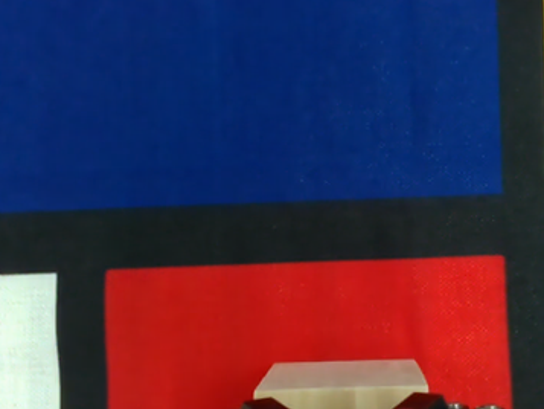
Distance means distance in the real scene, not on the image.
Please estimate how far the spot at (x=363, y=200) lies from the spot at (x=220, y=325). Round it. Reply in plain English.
A straight line from the spot at (x=363, y=200) to the spot at (x=220, y=325) would be 3 inches long.
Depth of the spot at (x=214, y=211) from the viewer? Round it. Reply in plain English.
From where the picture was taken, the spot at (x=214, y=211) is about 12 inches away.
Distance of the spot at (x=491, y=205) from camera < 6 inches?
Nope.
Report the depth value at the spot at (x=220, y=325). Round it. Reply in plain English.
The distance from the camera to the spot at (x=220, y=325) is 12 inches.
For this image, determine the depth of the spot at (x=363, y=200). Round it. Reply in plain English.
From where the picture was taken, the spot at (x=363, y=200) is about 12 inches away.
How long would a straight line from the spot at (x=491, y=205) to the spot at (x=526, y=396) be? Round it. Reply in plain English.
The Euclidean distance from the spot at (x=491, y=205) to the spot at (x=526, y=396) measures 3 inches.
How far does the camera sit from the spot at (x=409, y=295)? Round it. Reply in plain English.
From the viewpoint of this photo, the spot at (x=409, y=295) is 12 inches away.
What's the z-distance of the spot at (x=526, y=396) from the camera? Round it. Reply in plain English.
The image puts the spot at (x=526, y=396) at a depth of 11 inches.
